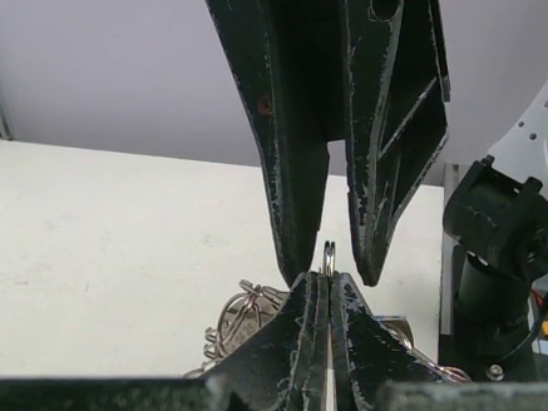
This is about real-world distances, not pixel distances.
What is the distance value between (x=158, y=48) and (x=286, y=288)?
421 millimetres

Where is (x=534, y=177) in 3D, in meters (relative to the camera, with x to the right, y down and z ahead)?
(0.204, -0.022, 0.406)

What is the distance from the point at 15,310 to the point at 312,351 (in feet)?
1.680

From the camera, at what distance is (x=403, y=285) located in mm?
546

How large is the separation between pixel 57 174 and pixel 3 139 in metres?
0.227

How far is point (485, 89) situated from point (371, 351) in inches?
26.51

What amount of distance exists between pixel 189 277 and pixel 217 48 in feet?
1.122

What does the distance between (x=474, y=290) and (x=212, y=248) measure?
283 millimetres

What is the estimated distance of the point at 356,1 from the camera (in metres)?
0.154

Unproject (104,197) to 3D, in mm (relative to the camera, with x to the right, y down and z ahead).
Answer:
(-208, -10, 704)

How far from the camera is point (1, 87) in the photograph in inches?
35.05

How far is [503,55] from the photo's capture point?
2.154 ft

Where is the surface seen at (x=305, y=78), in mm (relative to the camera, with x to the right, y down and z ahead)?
(11, -42, 181)

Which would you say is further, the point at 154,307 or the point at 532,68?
the point at 532,68

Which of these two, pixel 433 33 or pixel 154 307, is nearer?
pixel 433 33

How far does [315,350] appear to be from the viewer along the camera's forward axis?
0.305ft

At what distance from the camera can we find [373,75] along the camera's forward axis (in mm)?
160

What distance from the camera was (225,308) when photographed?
49.5cm

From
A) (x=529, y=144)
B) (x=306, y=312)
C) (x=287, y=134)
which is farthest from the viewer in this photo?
(x=529, y=144)

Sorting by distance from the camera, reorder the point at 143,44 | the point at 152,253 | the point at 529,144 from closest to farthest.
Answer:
the point at 529,144
the point at 152,253
the point at 143,44

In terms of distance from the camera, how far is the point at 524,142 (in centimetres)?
41.6

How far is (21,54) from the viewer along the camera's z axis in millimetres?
850

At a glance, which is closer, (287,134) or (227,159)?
(287,134)
